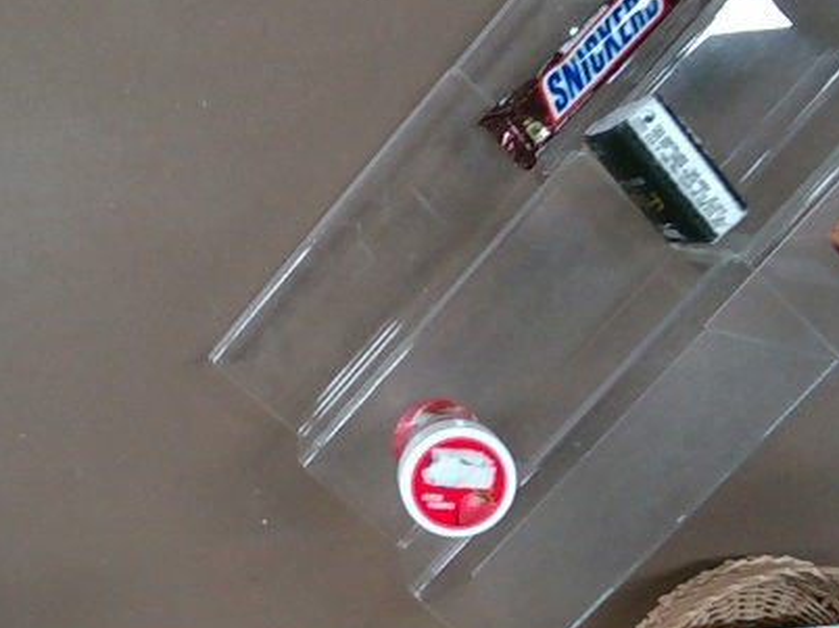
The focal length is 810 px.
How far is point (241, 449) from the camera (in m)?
0.551
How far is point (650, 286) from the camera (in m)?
0.523
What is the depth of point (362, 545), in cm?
56.5
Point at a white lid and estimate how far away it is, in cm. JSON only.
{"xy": [458, 470], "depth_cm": 37.4}
